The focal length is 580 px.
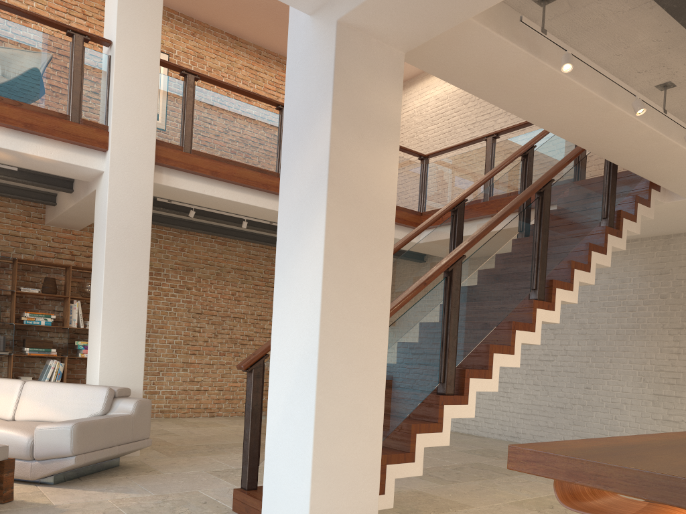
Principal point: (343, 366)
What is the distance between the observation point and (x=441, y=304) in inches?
158

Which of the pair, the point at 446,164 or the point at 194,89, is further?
the point at 446,164

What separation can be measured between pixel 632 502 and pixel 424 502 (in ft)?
8.87

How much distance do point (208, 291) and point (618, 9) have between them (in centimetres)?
758

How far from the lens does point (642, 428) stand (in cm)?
732

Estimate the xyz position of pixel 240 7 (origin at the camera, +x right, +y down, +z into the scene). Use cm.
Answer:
(-156, -548, 893)

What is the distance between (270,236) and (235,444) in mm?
3890

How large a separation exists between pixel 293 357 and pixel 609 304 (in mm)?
6104

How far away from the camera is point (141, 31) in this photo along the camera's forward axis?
5848 mm

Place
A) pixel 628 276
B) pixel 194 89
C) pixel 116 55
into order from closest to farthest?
pixel 116 55
pixel 194 89
pixel 628 276

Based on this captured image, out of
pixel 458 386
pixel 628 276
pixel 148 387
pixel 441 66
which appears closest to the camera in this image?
pixel 441 66

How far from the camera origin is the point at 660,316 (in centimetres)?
719

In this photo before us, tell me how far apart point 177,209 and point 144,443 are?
3.60 metres

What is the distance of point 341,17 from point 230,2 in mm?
7373

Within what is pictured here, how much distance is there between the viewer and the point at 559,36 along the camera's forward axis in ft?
10.9

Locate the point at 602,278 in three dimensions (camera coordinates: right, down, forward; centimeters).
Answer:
(346, -116, 779)

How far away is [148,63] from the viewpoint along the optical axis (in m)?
5.91

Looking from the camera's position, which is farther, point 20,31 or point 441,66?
point 20,31

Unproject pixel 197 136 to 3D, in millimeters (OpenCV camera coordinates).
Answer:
(-1595, -2508, 6394)

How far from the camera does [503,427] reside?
8.97 meters

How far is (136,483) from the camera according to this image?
4.83 m

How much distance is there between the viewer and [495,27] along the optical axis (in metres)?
3.02

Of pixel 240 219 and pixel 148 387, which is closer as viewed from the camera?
pixel 240 219
